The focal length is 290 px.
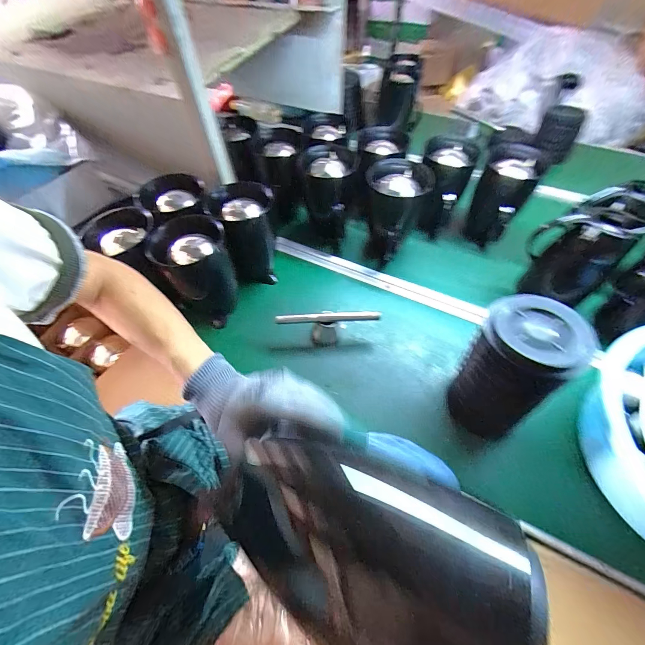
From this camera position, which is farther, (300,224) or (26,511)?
(300,224)

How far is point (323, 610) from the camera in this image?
0.597 feet

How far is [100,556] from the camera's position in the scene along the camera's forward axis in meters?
0.24

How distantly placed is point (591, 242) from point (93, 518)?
803 millimetres

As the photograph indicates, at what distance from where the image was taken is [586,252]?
1.817 feet

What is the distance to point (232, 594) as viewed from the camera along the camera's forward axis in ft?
1.07

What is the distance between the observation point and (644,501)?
13.50 inches

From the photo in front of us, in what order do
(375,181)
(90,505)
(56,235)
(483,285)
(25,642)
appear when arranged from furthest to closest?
(483,285) → (375,181) → (56,235) → (90,505) → (25,642)

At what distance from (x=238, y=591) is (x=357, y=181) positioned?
0.68 m

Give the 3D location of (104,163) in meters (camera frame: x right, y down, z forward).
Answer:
(-0.634, -0.463, 0.856)

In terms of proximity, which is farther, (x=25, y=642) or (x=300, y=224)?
(x=300, y=224)

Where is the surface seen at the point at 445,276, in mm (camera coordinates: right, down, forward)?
(306, -114, 728)

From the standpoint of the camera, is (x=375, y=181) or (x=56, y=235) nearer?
(x=56, y=235)

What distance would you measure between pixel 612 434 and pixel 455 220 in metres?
0.53

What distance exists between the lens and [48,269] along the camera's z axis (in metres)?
0.25

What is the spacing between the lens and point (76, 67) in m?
0.68

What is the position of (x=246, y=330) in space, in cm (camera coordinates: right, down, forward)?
(-16.2, 1.7, 62.6)

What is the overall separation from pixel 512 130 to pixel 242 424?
1.32 meters

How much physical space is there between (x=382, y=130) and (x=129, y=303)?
70.7cm

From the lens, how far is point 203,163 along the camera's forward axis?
0.64 metres

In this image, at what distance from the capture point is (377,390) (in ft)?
1.82

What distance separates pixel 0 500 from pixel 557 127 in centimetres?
133.8

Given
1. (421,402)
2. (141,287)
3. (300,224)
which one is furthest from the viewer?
(300,224)
